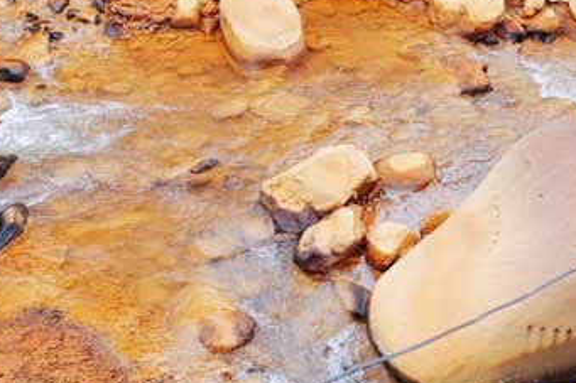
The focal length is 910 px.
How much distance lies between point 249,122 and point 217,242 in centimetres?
109

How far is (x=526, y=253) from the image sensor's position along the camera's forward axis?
3807 millimetres

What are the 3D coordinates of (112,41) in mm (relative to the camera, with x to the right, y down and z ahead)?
(-1204, -1031, 6208)

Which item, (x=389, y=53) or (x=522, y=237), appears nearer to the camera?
(x=522, y=237)

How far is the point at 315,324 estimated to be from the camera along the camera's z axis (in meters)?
4.21

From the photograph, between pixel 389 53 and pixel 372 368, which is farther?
pixel 389 53

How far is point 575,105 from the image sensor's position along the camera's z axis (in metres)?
5.70

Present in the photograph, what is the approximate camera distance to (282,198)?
15.5 ft

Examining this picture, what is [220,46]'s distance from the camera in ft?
20.2

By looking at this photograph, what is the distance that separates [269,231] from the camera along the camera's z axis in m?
4.69

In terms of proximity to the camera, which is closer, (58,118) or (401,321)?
(401,321)

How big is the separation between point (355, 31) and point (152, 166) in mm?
1974

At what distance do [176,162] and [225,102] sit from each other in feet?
2.19

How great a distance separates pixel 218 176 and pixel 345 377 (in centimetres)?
160

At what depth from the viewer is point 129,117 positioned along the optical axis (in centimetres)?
554

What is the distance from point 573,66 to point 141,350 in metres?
3.59

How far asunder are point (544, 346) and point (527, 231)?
0.47m

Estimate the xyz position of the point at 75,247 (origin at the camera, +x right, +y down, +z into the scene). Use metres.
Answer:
(-1.06, 0.28, 4.57)

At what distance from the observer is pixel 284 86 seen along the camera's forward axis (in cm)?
579

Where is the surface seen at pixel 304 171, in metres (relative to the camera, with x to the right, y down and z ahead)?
(0.09, -0.11, 4.83)

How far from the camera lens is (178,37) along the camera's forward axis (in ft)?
20.5
